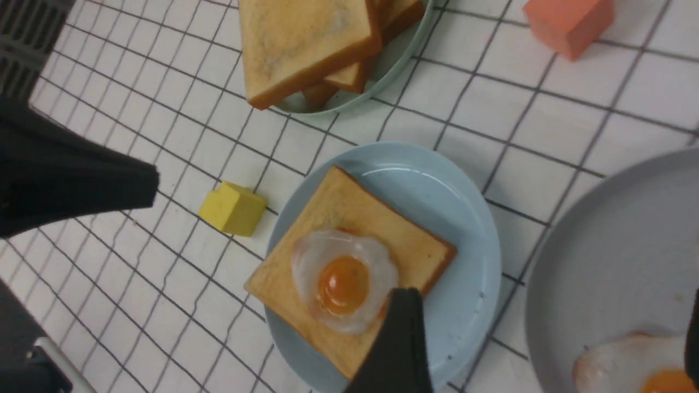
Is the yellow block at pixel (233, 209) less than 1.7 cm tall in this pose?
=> no
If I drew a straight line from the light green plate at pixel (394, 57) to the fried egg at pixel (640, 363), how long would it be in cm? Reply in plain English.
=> A string stretched from the light green plate at pixel (394, 57) to the fried egg at pixel (640, 363) would measure 25.8 cm.
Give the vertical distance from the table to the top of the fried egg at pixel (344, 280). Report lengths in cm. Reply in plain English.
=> The top of the fried egg at pixel (344, 280) is 3.4 cm above the table.
